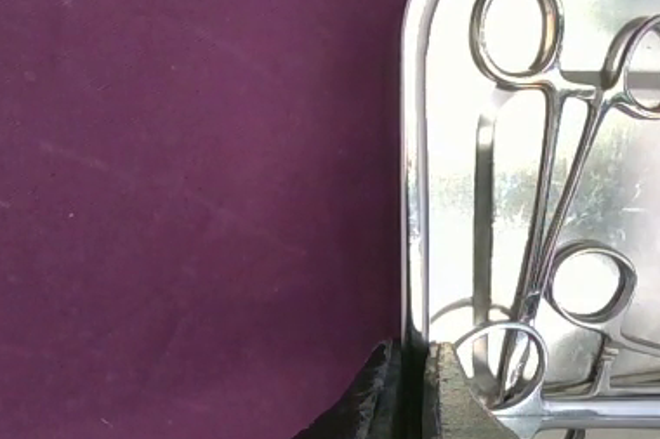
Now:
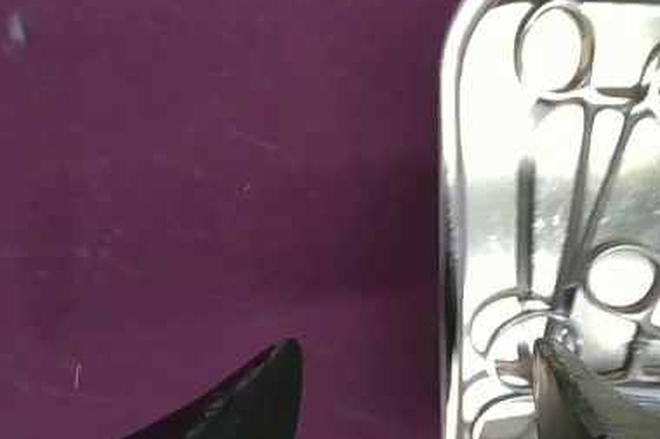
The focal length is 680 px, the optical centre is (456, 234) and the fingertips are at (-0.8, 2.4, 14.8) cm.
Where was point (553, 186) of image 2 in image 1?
[515, 182]
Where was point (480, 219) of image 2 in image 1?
[437, 220]
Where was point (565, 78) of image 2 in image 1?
[527, 61]
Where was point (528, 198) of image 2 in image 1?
[487, 195]
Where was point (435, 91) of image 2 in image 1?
[396, 71]
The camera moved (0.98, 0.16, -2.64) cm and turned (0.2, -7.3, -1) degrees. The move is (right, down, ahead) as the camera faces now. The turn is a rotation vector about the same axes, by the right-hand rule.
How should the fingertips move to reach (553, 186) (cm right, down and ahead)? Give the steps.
Match in image 1: (515, 182)
Lens distortion: small
With the camera's turn undone = (515, 182) rotated by (-0.2, 7.3, 1) degrees = (605, 185)
Shift in x = 605 - 553 = 52 px
Pixels from centre = 605 - 456 = 149 px
Depth = (focal length · move right - pixels from centre · move ahead) / shift = (680 · 0.98 - 149 · (-2.64)) / 52 = (666.4 - (-393.36)) / 52 = 1059.76 / 52 = 20.4 cm
Right of the camera = (x - centre x) · depth / focal length = (553 - 456) · 20.4 / 680 = 2.9 cm
Down from the camera = (y - centre y) · depth / focal length = (186 - 234) · 20.4 / 680 = -1.4 cm
Offset = (right, down, depth) - fingertips = (2.9, -1.4, 20.4) - (-0.8, 2.4, 14.8) = (3.7, -3.8, 5.6) cm
Between the fingers? no
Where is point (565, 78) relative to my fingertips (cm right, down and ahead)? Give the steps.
Match in image 1: (527, 61)
Lens distortion: small
With the camera's turn undone = (527, 61) rotated by (-0.2, 7.3, 1) degrees = (619, 62)
Shift in x = 619 - 565 = 54 px
Pixels from centre = 619 - 456 = 163 px
Depth = (focal length · move right - pixels from centre · move ahead) / shift = (680 · 0.98 - 163 · (-2.64)) / 54 = (666.4 - (-430.32)) / 54 = 1096.72 / 54 = 20.3 cm
Right of the camera = (x - centre x) · depth / focal length = (565 - 456) · 20.3 / 680 = 3.3 cm
Down from the camera = (y - centre y) · depth / focal length = (78 - 234) · 20.3 / 680 = -4.7 cm
Offset = (right, down, depth) - fingertips = (3.3, -4.7, 20.3) - (-0.8, 2.4, 14.8) = (4.1, -7.1, 5.5) cm
Between the fingers? no
